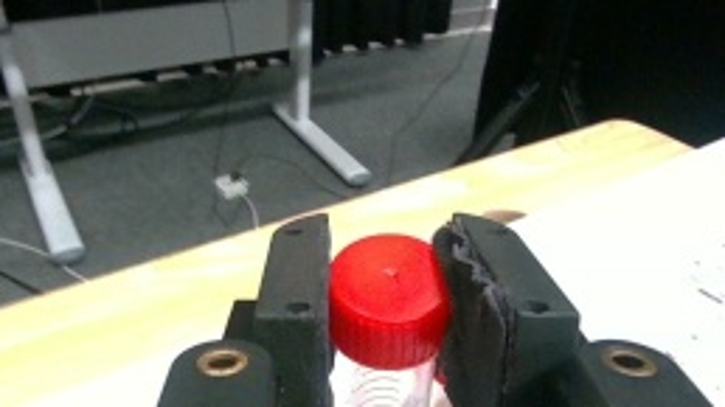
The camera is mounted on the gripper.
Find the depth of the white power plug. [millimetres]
1550 mm.
